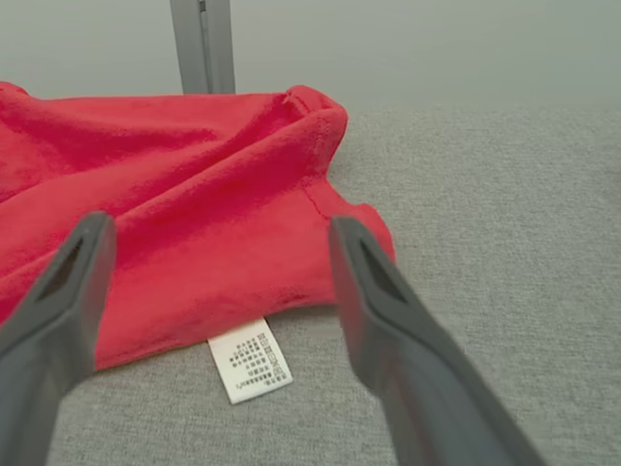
Q: What distance separates the spot at (565, 94) from the camera?
A: 28.8 inches
Q: Estimate how far from the lens the spot at (68, 456) is.
A: 7.3 inches
Q: Could you estimate how far the spot at (352, 462) is from the camera?
A: 7.6 inches
Q: camera to the spot at (283, 435) distance pls
A: 7.8 inches
Q: Which is at a greater distance from the camera, the spot at (144, 300) or the spot at (360, 136)?
A: the spot at (360, 136)
Q: Find the distance between the spot at (565, 251) and the camera.
A: 11.1 inches
Q: How far off is the spot at (352, 462) from the spot at (565, 94)?
A: 26.3 inches
